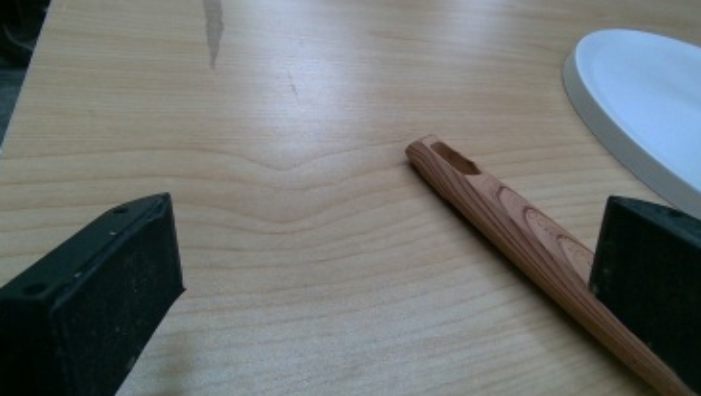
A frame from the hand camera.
- For this image, determine the depth of the point at column 580, row 210. Answer in millimeters.
= 181
- If I'm looking through this camera, how far away is the point at column 607, row 158 in millimeters?
= 212
- Is the point at column 14, row 235 more distant from the camera than 80mm?
= yes
- Order the point at column 275, row 41 and the point at column 331, row 331 by distance to the camera: which is closest?
= point at column 331, row 331
- Depth ordering question: the point at column 632, row 16 in front of the point at column 289, row 99 relative to the camera?
= no
- For the log: distance between the point at column 331, row 331 and the point at column 14, row 235 in millimeters?
= 96
- Distance between the point at column 289, row 99 and the point at column 632, row 16 please
Answer in millimeters.
= 358
